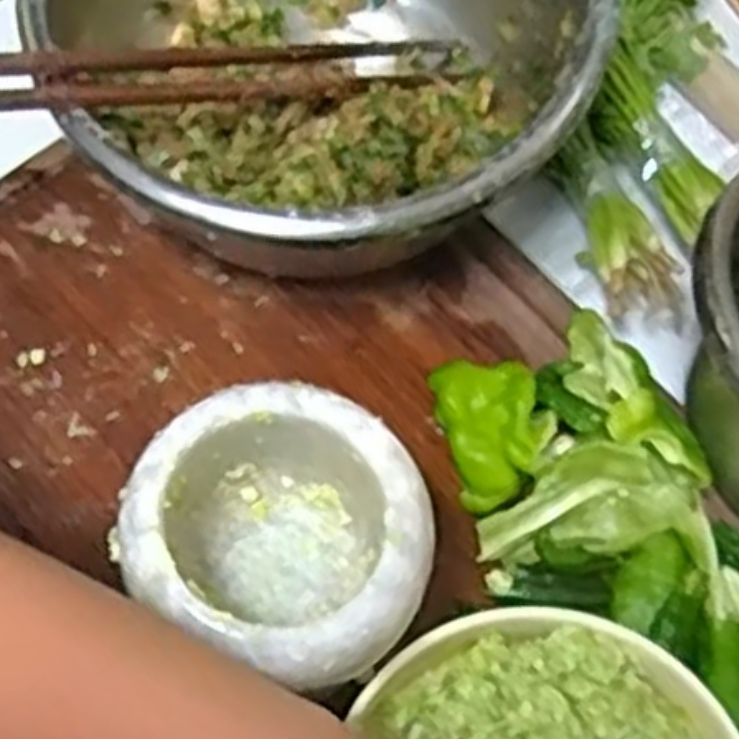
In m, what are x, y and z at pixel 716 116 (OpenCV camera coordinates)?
(0.174, -0.125, 0.627)

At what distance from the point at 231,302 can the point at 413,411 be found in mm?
98

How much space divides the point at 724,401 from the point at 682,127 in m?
0.200

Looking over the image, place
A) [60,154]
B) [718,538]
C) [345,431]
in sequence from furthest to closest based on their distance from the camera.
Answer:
[60,154], [718,538], [345,431]

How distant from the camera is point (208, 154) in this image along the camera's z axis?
524 mm

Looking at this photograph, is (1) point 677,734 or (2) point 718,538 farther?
(2) point 718,538

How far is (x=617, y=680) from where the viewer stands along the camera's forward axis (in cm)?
41.1

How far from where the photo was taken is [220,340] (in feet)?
1.748

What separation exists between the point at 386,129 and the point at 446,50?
0.086m

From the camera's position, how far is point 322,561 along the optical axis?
44.2cm

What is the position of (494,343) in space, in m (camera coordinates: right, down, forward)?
(0.055, -0.010, 0.536)

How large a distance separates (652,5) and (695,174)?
107mm

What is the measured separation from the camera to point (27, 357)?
526 mm

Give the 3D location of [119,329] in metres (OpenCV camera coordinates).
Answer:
(-0.113, -0.017, 0.535)

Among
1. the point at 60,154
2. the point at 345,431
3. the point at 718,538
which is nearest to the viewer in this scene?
the point at 345,431

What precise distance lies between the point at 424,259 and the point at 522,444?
0.365 ft

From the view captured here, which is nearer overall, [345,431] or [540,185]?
[345,431]

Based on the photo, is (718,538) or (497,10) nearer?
(718,538)

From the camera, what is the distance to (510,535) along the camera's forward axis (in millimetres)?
475

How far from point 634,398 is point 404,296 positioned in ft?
0.391

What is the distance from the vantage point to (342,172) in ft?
1.688

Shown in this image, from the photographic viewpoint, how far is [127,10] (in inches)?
23.42

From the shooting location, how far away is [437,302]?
0.545 meters
